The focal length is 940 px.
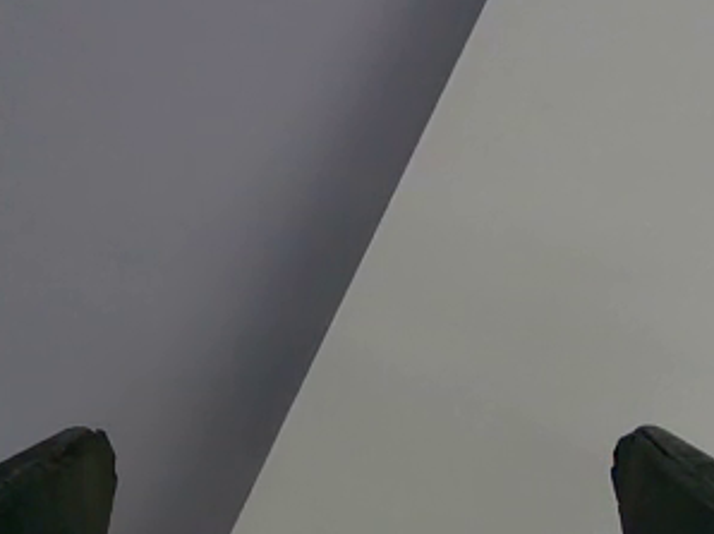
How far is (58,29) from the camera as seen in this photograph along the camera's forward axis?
0.973 ft

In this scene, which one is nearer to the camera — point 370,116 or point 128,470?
point 128,470

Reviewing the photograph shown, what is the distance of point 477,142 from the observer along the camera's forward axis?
1.183ft

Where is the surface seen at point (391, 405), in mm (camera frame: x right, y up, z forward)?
(12, -49, 327)

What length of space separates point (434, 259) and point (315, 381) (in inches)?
2.48

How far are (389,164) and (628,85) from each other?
114mm

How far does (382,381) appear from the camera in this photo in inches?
13.08

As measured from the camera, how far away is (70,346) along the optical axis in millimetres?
325

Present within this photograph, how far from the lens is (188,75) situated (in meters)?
0.340

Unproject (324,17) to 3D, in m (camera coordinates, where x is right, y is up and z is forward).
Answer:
(-0.013, 0.100, 0.386)

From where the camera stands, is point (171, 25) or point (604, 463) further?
point (171, 25)

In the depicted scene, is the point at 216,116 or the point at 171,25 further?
the point at 216,116

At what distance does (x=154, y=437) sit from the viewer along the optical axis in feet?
1.191

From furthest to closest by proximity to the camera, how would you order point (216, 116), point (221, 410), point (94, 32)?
1. point (221, 410)
2. point (216, 116)
3. point (94, 32)

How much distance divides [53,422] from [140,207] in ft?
0.265

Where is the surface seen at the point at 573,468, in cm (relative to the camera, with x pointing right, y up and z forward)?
(6.7, -6.3, 28.5)

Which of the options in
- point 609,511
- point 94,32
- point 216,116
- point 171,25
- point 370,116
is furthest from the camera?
point 370,116

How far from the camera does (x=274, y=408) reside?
15.27 inches

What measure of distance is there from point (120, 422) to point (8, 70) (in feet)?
0.435

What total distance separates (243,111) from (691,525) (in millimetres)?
280

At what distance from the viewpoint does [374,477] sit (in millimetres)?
317

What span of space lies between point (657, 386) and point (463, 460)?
6.7 centimetres

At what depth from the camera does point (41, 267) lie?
0.310 m
